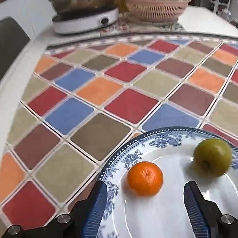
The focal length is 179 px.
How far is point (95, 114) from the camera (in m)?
0.28
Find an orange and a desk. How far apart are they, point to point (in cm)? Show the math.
Orange: pixel (145, 183), depth ≈ 18.2 cm
Desk: pixel (208, 21), depth ≈ 61.9 cm
Offset in the image plane ≈ 62.5 cm
Depth offset = 61.9 - 18.2 = 43.7 cm
Total distance = √(offset in the image plane² + depth offset²) = √(62.5² + 43.7²) = 76.3 cm
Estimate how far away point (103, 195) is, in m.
0.12
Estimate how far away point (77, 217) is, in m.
0.08
